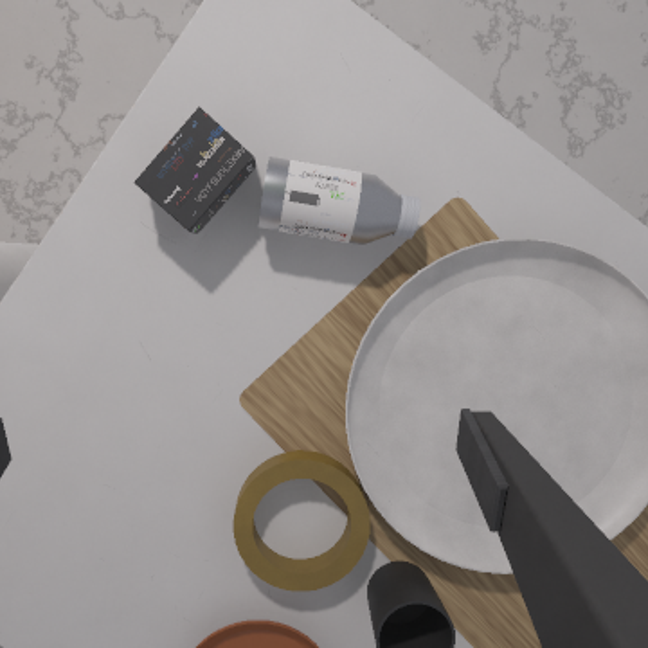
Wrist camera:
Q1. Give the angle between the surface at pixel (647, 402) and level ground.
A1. 21 deg

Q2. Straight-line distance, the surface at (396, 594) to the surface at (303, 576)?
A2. 73 millimetres

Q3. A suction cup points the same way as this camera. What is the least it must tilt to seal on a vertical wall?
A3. 83 deg

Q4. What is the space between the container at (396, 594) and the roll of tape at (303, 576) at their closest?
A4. 25 millimetres

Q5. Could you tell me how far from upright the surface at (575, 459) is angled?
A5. 90 deg

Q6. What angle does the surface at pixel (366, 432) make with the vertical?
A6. 66 deg

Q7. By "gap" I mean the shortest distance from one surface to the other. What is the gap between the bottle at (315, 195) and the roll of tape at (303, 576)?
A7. 166 millimetres

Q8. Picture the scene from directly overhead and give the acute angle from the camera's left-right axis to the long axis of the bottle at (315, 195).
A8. 10 deg

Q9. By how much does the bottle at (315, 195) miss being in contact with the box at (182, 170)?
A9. 9 millimetres

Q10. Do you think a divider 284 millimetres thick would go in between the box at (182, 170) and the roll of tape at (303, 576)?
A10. no

